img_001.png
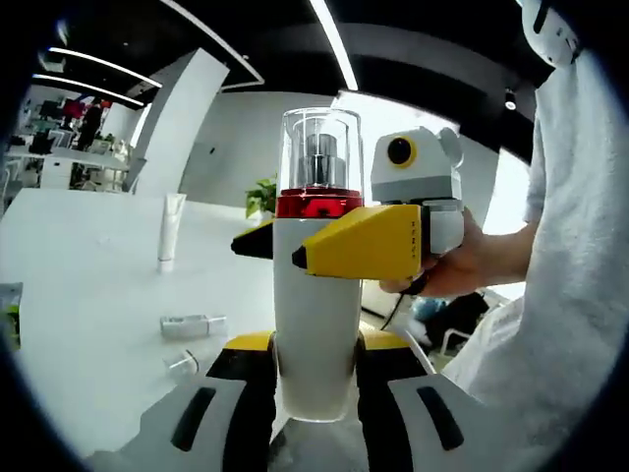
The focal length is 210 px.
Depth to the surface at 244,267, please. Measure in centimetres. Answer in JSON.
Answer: {"answer_cm": 60.4}
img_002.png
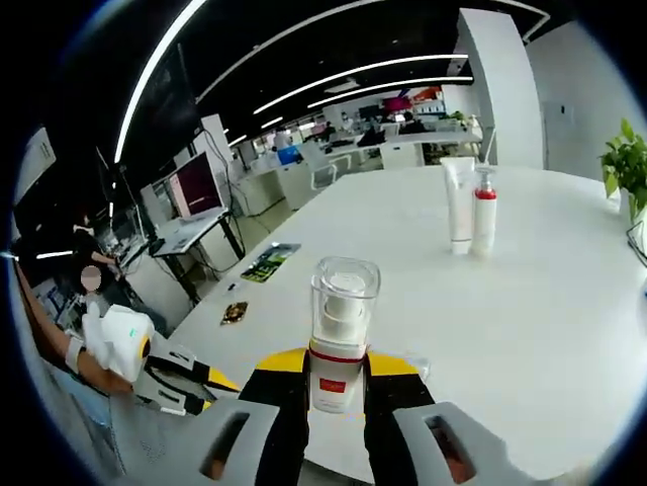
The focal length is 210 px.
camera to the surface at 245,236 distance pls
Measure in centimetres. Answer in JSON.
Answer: {"answer_cm": 283.7}
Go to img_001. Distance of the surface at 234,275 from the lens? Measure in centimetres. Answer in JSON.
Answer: {"answer_cm": 53.0}
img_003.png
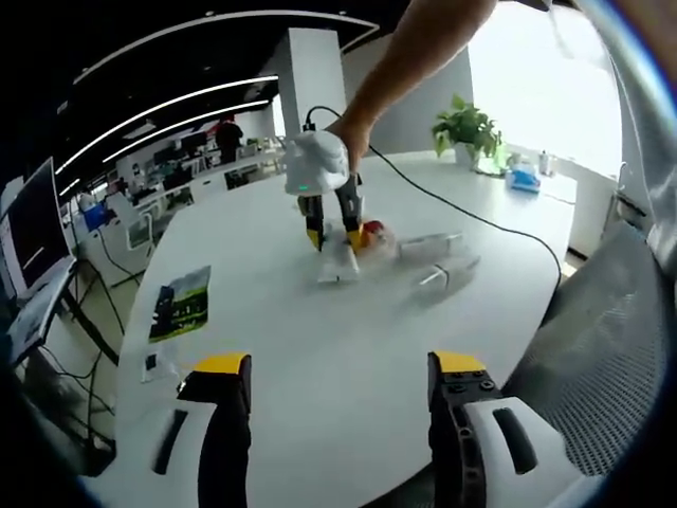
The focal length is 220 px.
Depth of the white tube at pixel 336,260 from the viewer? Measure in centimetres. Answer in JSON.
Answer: {"answer_cm": 34.0}
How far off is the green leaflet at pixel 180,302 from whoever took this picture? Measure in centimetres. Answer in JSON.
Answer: {"answer_cm": 28.8}
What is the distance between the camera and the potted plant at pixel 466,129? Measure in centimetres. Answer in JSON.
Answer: {"answer_cm": 81.8}
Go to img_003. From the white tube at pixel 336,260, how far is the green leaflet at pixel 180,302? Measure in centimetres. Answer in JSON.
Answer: {"answer_cm": 26.8}
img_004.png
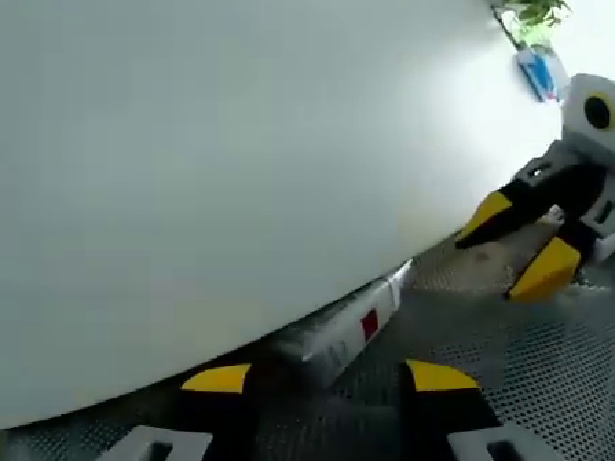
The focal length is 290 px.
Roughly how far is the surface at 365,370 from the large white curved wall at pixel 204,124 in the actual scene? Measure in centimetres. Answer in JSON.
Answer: {"answer_cm": 14.0}
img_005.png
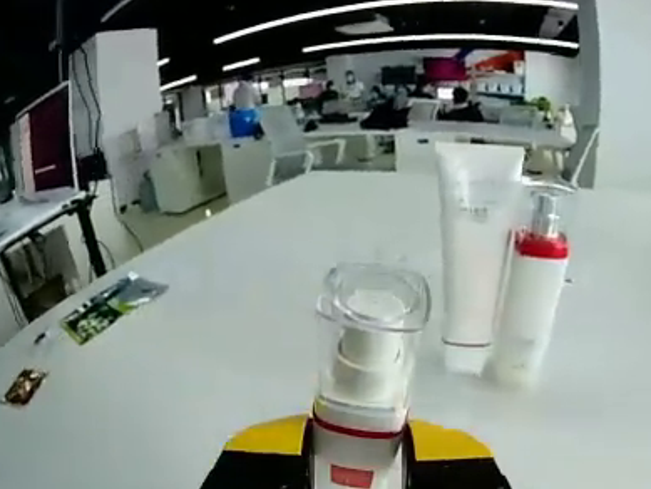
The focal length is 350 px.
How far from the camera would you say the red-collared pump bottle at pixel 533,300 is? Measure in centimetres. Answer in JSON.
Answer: {"answer_cm": 20.5}
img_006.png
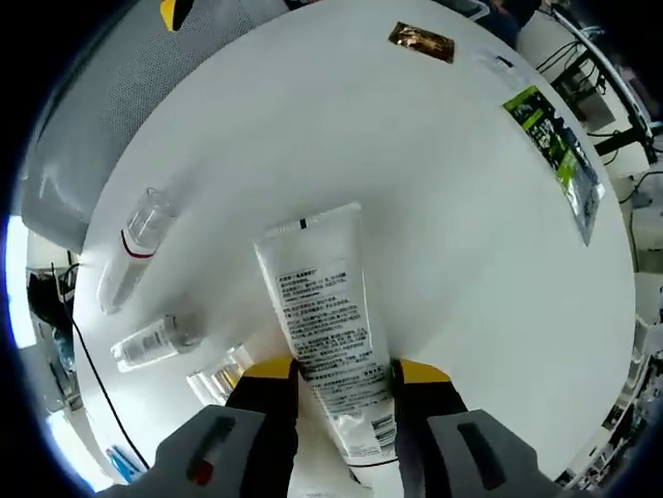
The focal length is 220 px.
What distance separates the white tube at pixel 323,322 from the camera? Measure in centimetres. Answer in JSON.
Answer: {"answer_cm": 9.8}
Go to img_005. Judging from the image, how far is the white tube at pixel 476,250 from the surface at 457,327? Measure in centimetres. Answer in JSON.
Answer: {"answer_cm": 6.4}
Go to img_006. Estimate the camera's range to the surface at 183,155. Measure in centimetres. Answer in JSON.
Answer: {"answer_cm": 12.0}
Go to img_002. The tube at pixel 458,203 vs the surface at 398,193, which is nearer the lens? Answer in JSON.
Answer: {"answer": "tube at pixel 458,203"}
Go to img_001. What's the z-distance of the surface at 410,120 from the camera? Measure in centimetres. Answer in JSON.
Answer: {"answer_cm": 220.7}
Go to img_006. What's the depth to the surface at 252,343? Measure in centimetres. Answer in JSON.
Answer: {"answer_cm": 12.1}
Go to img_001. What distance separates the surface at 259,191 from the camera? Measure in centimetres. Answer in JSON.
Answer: {"answer_cm": 109.8}
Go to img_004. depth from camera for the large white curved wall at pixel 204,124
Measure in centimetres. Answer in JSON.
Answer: {"answer_cm": 12.1}
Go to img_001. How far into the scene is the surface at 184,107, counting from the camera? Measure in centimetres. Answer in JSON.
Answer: {"answer_cm": 196.8}
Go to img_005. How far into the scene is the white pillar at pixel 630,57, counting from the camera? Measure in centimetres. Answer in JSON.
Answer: {"answer_cm": 150.2}
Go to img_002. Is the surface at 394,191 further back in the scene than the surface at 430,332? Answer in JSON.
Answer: {"answer": true}
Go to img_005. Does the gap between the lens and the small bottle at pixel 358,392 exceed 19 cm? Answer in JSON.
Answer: {"answer": false}
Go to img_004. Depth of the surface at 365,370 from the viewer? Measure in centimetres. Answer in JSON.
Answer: {"answer_cm": 13.1}
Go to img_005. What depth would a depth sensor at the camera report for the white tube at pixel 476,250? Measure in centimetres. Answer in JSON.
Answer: {"answer_cm": 22.3}
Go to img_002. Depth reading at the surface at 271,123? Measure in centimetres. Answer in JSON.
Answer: {"answer_cm": 487.8}
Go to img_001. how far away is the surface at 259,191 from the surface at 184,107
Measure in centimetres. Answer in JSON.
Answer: {"answer_cm": 225.8}
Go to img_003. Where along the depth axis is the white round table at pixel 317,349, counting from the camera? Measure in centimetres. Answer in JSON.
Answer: {"answer_cm": 21.3}
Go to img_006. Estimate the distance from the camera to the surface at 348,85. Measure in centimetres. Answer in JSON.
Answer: {"answer_cm": 11.9}
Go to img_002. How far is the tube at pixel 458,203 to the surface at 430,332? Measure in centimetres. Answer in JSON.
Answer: {"answer_cm": 21.3}
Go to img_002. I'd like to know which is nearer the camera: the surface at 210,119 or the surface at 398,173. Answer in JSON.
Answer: {"answer": "surface at 398,173"}
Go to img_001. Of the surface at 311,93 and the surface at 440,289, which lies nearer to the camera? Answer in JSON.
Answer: {"answer": "surface at 440,289"}
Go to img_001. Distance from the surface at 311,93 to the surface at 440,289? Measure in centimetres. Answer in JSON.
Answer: {"answer_cm": 319.8}
